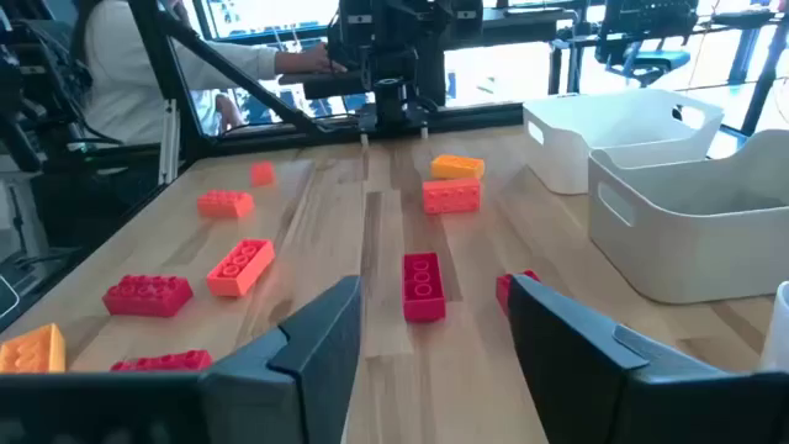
Q1. Tap the red block at (146, 295) on its right side, camera view. Does the red block at (146, 295) end up farther or closer, relative to the yellow-orange block at (450, 167)?
A1. farther

Q2. Judged from the camera's view, is the sentence 'the yellow-orange block at (450, 167) is not on the gripper's right' false or true?
A2. false

Q3. Moving the orange block at (33, 352) and the yellow-orange block at (450, 167) only sideways so that one eclipses the other as seen from the camera, which does the eclipsing, the yellow-orange block at (450, 167) or the orange block at (33, 352)?
A3. the orange block

Q4. Is the red block at (146, 295) lost if only the left half of the frame is kept?
A4. no

Q5. Hooking the white bin at (688, 217) and towing it rightward across the picture would take it which way, away from the centre or toward the centre?
A5. away from the centre

Q6. Where should a robot be, right or left of the white bin at (688, 217), to push it away from the side edge of the picture it's nearest?
A6. right

